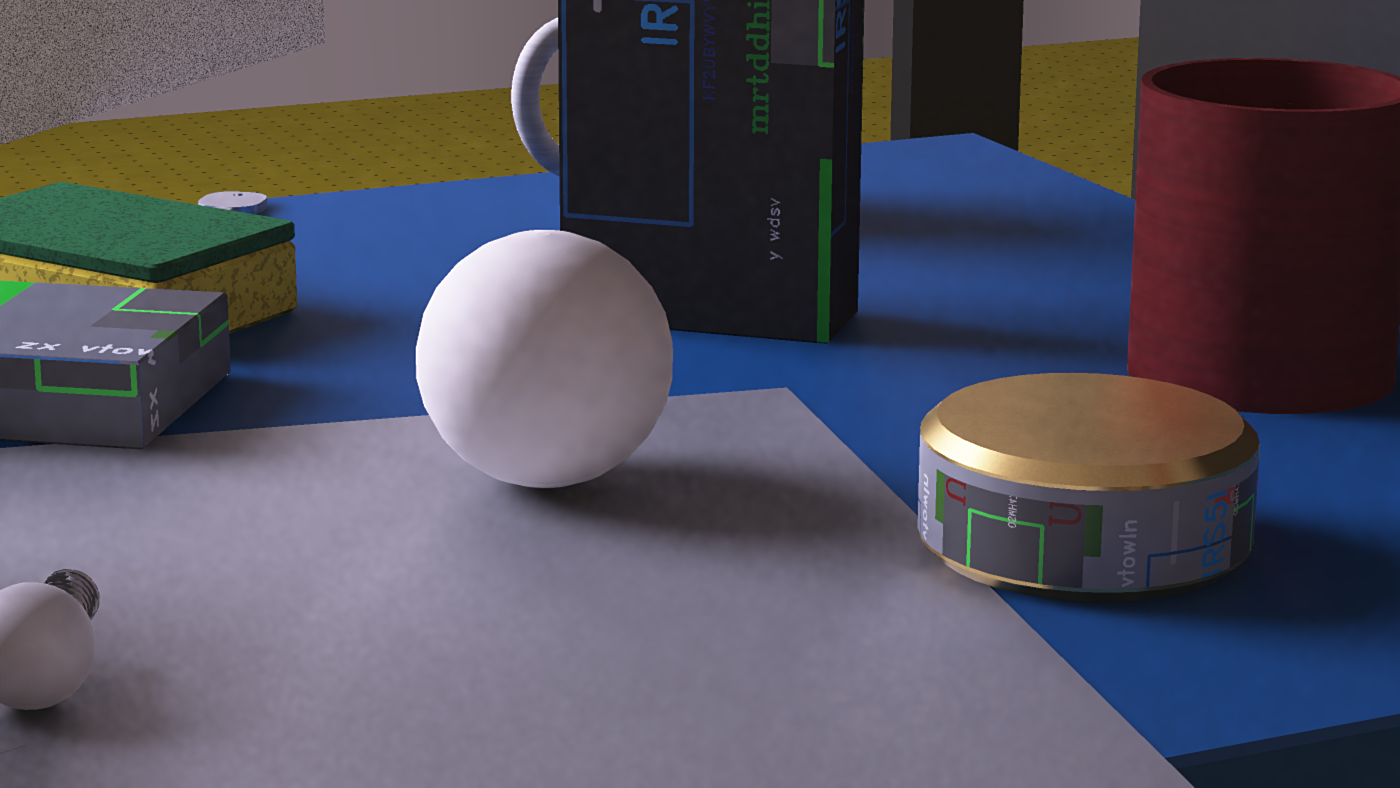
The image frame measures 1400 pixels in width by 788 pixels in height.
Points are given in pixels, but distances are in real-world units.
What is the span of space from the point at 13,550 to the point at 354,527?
8.6 centimetres

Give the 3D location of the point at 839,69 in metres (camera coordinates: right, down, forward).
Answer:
(0.043, -0.100, 0.922)

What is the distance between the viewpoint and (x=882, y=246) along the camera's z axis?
1.06 metres

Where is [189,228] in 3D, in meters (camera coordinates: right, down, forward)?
(-0.163, -0.053, 0.957)

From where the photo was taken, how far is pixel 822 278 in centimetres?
93.6

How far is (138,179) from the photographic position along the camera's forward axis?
4.85 meters

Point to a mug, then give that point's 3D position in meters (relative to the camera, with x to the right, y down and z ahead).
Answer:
(1268, 233), at (0.163, -0.046, 0.859)

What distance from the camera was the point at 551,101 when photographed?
214.76 inches

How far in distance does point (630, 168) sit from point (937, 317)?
0.11m

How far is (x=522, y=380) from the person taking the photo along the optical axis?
2.522ft

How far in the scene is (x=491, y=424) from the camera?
2.545 ft

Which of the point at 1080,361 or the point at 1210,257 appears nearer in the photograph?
the point at 1210,257

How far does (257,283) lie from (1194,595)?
0.35 meters

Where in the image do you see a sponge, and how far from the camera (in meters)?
[149, 247], 0.934 meters

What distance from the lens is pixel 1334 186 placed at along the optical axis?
85.6 centimetres

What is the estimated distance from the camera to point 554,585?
29.04 inches

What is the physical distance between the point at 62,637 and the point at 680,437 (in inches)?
9.56

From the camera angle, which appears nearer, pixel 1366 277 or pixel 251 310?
pixel 1366 277
